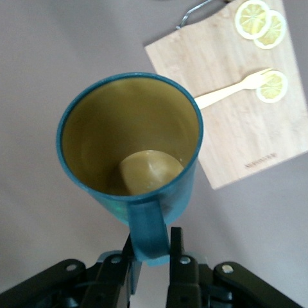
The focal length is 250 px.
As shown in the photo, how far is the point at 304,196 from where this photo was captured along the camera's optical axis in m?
0.575

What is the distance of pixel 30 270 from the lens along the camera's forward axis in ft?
2.271

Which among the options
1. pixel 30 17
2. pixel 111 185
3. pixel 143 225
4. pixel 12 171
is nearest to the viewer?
pixel 143 225

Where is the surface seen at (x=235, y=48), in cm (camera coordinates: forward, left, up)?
(43.1, -14.4, 18.7)

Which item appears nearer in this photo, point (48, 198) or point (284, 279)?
point (48, 198)

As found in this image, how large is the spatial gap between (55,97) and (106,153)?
0.353 metres

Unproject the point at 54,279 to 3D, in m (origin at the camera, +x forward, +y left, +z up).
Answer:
(0.105, 0.041, -0.052)

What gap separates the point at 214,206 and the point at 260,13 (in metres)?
0.407

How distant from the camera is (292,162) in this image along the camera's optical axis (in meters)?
0.535

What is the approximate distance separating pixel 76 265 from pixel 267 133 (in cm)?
47.8

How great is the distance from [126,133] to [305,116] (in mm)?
441

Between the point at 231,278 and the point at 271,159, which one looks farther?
the point at 271,159

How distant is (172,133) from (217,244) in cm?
54.0

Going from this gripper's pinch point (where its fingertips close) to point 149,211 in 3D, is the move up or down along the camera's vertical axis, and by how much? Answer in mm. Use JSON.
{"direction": "up", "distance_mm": 36}

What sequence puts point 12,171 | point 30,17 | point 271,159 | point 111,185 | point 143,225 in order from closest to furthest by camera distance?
point 143,225, point 111,185, point 30,17, point 271,159, point 12,171

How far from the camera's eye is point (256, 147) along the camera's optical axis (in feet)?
1.685

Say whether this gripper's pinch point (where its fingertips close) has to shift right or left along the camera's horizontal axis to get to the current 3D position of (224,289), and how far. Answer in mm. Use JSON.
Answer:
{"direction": "right", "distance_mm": 28}

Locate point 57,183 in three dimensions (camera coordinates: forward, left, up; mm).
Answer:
(574, 216, -67)

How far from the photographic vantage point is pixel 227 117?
485mm

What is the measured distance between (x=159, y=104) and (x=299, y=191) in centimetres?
54.3

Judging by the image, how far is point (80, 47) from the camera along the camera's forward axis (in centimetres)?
45.5

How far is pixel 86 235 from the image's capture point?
2.087 feet

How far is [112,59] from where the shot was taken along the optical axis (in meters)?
0.461

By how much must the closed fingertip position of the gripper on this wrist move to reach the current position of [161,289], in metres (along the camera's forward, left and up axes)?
(0.552, -0.020, -0.329)

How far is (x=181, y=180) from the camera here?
126 millimetres

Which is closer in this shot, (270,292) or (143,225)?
(270,292)

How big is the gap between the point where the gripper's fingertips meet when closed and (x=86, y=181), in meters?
0.064
